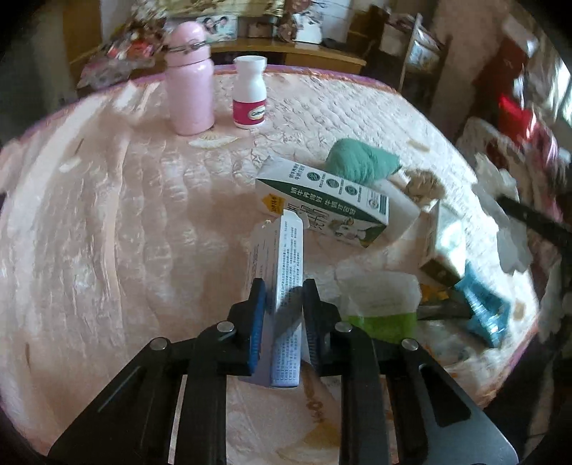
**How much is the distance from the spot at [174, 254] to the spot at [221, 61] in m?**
about 1.384 metres

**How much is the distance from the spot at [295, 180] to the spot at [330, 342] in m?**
about 0.138 metres

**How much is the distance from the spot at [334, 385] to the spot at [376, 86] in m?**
about 0.772 metres

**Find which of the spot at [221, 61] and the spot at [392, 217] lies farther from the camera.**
the spot at [221, 61]

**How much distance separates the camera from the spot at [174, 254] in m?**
about 0.186 metres

